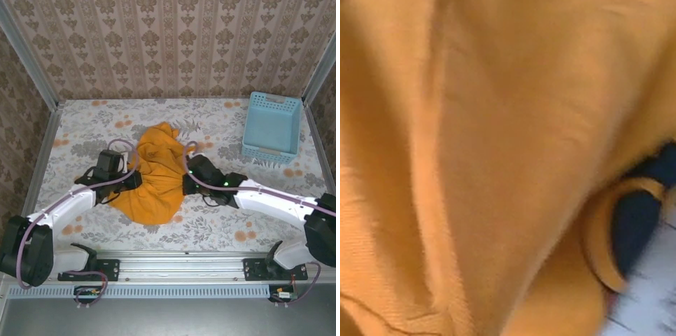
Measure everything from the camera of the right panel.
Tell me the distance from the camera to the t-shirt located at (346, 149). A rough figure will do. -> ~15 cm
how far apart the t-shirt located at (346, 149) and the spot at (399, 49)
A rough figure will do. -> ~4 cm
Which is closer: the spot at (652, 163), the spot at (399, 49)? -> the spot at (399, 49)
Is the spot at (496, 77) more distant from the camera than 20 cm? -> no
